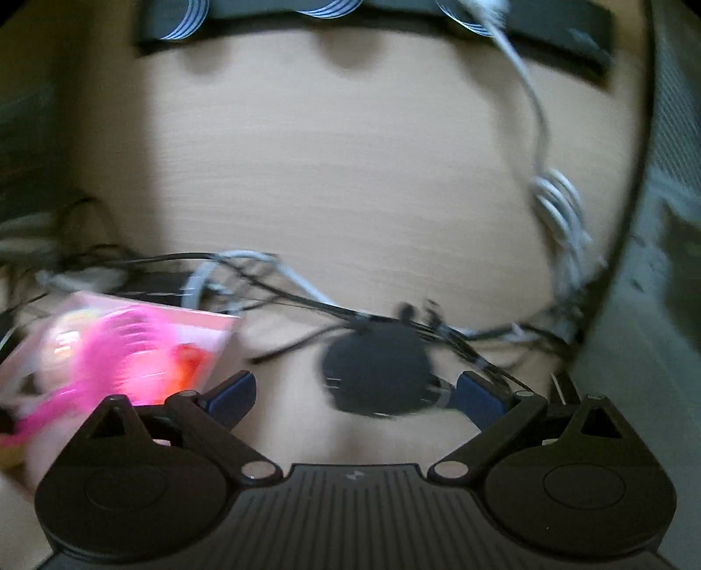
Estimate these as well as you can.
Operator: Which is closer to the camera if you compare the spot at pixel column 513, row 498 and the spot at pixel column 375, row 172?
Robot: the spot at pixel column 513, row 498
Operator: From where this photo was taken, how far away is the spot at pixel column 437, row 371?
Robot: 0.295 m
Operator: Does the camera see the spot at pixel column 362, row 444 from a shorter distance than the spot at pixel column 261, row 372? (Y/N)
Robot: Y
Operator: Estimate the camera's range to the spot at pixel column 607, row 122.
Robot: 0.204 m
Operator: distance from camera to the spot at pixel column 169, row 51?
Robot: 0.231 m
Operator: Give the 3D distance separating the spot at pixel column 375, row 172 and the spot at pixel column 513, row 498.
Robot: 0.277 m
